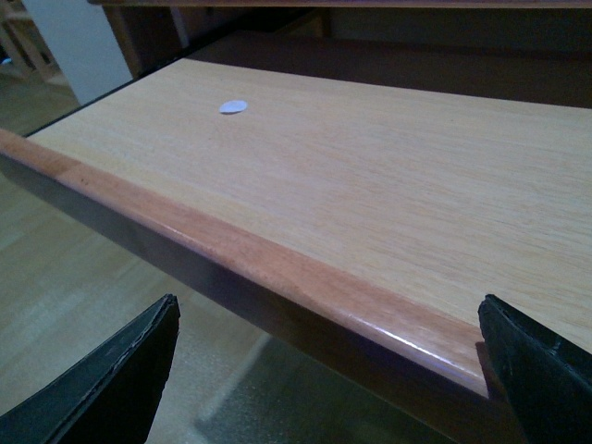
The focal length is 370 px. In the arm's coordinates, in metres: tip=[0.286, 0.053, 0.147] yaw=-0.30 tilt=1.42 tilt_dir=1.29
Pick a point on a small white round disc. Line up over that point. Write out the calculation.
Small white round disc: pixel (233, 105)
Going straight down, the gripper lands at: (331, 390)
Error right in the image ≈ -0.069 m
Error up in the image ≈ 0.256 m
Image right, in the arm's axes = (cos(yaw), sin(yaw)) = (cos(-0.30), sin(-0.30)) = (0.955, -0.296)
Image up, in the arm's axes = (-sin(yaw), cos(yaw)) = (0.296, 0.955)
Move = error right × image right + error up × image up = -0.069 × (0.955, -0.296) + 0.256 × (0.296, 0.955) = (0.010, 0.265) m
Target = tip + move = (0.286, 0.053) + (0.010, 0.265) = (0.296, 0.318) m
Length of the move = √(0.010² + 0.265²) = 0.265 m
Lined up to begin with (within 0.02 m)? 0.265 ≥ 0.02, so no
